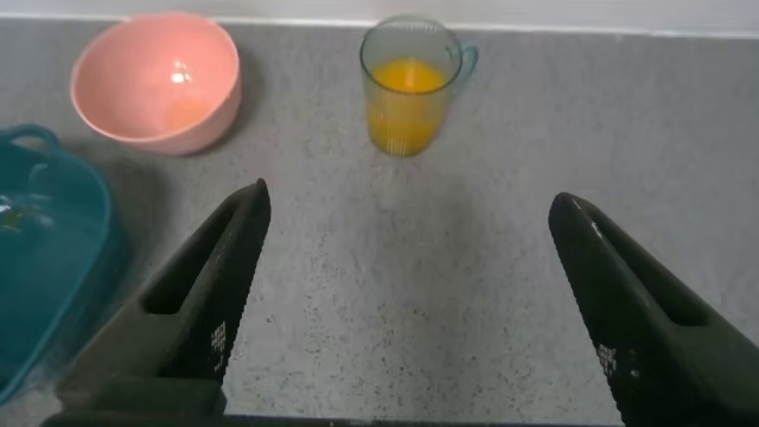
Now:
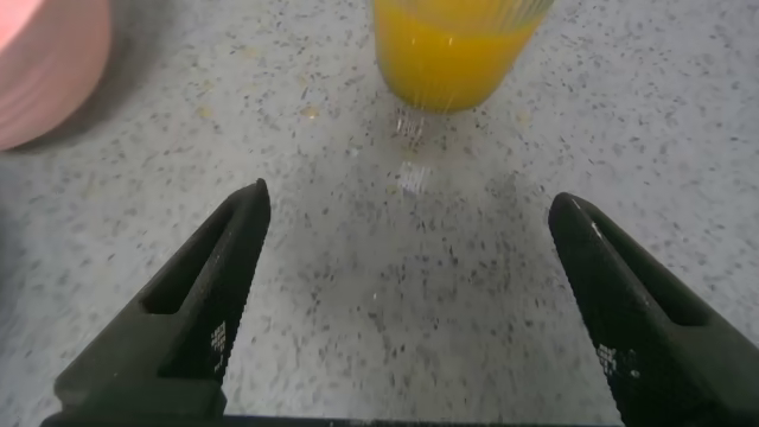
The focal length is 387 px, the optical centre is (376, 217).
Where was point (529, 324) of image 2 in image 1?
[428, 263]
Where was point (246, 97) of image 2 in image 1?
[297, 139]
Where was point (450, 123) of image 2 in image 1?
[401, 163]
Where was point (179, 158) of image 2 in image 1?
[261, 166]
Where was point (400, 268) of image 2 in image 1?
[366, 230]
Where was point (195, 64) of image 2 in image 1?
[273, 120]
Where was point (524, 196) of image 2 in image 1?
[435, 202]
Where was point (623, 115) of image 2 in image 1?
[494, 167]
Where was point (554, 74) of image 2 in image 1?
[460, 142]
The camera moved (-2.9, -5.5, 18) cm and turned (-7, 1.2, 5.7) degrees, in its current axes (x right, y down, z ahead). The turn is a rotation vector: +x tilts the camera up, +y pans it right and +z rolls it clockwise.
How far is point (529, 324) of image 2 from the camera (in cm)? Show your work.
Match in image 1: (428, 263)
Lens distortion: small
Corrected for the turn = (428, 263) rotated by (7, -1.2, -5.7) degrees = (421, 211)
Shift in y = 211 - 324 = -113 px
Pixels from centre = 211 - 217 = -6 px
Depth = (focal length × move down - pixels from centre × move ahead) / shift = (387 × (-5.5) - (-6) × 18) / (-113) = (-2128.5 - (-108)) / (-113) = -2020.5 / (-113) = 17.9 cm
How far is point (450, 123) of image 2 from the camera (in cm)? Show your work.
Match in image 1: (401, 163)
Lens distortion: small
Corrected for the turn = (401, 163) rotated by (7, -1.2, -5.7) degrees = (385, 112)
Shift in x = 385 - 450 = -65 px
Pixels from centre = 385 - 376 = 9 px
Depth = (focal length × move right - pixels from centre × move ahead) / shift = (387 × (-2.9) - 9 × 18) / (-65) = (-1122.3 - 162) / (-65) = -1284.3 / (-65) = 19.8 cm
